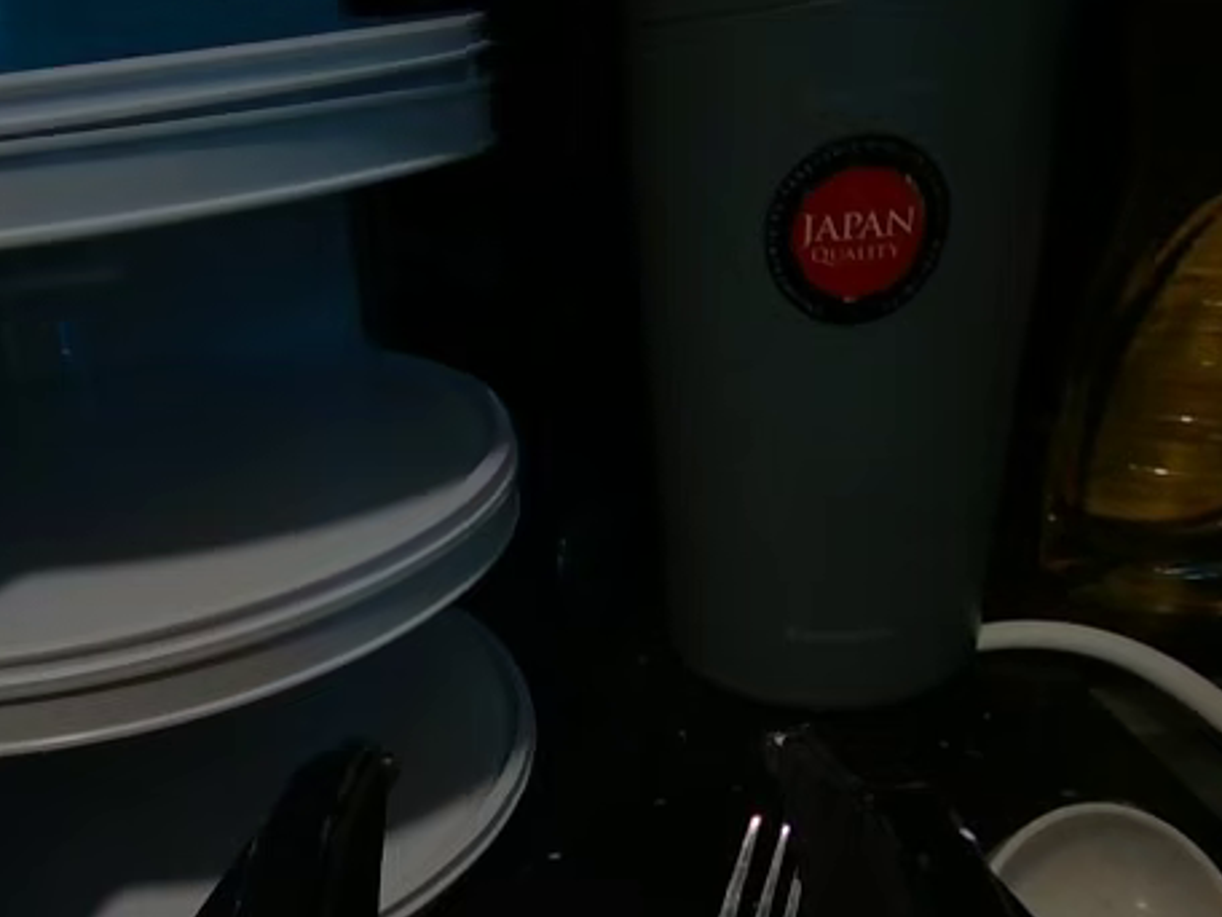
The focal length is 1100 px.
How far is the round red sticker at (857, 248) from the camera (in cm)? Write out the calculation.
Actual size ≈ 4.5 cm
Opposite edges: (857, 138), (857, 320)
Size in pixels = 320 - 138 = 182 px
Distance from the camera = focal length * actual size / size in pixels = 1100 * 4.5 / 182 = 27.2 cm
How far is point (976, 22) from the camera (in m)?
0.257
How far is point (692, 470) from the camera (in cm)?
34.3
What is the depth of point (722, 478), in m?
0.334
